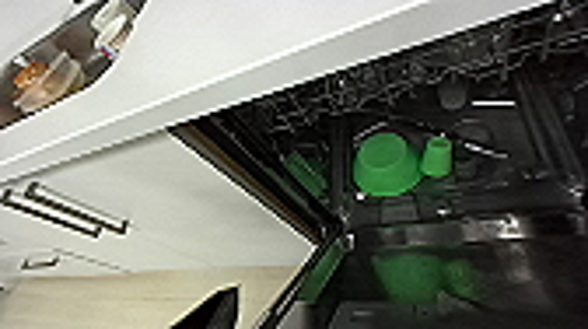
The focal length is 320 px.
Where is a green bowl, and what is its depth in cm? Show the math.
Location: (386, 173)
Endpoints: (355, 164), (418, 164)
Size in the image = 418 − 355 = 63 px
Actual size ≈ 17.5 cm
Distance = focal length × actual size ÷ size in the image = 320 × 17.5 ÷ 63 = 88.9 cm
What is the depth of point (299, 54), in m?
0.269
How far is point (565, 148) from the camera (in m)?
0.666
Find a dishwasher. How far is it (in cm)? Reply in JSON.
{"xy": [411, 155], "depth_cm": 89.9}
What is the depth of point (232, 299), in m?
0.113
